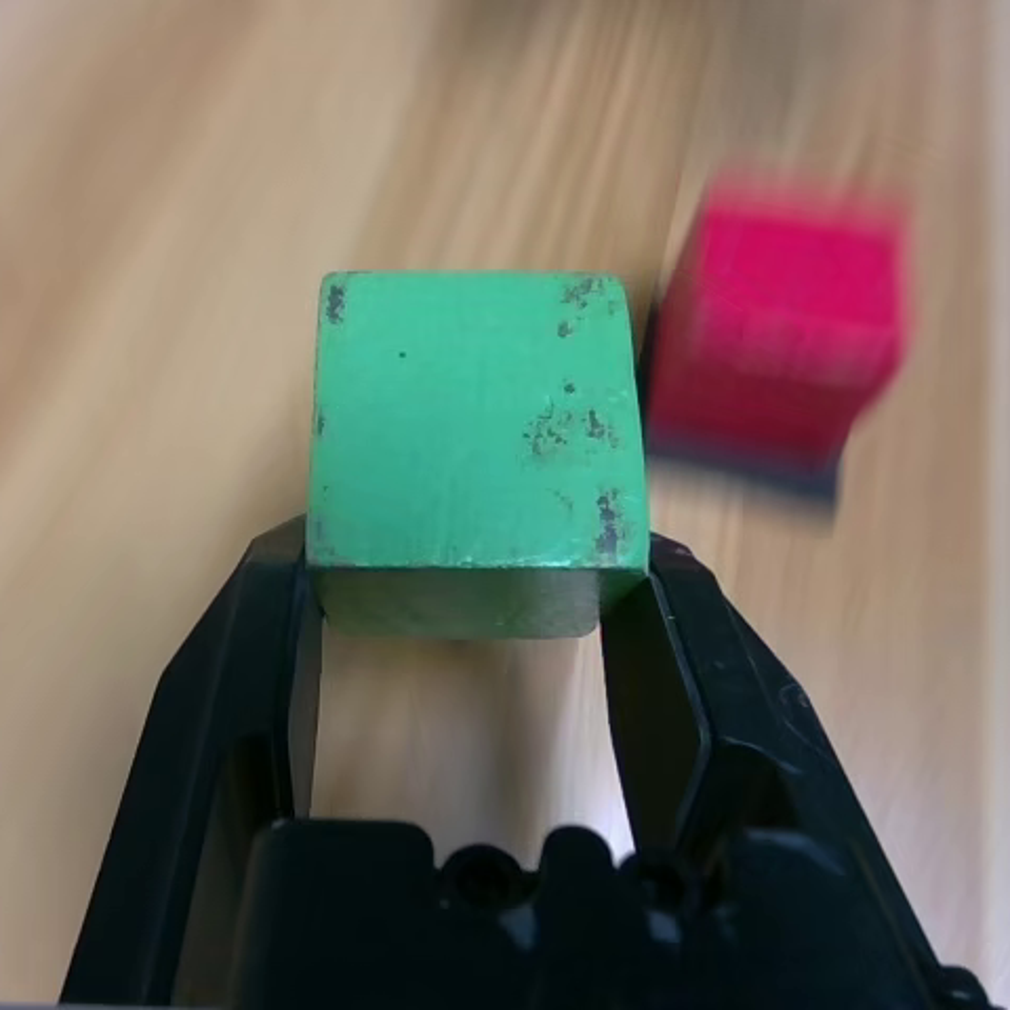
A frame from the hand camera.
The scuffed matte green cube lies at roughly four inches from the camera.
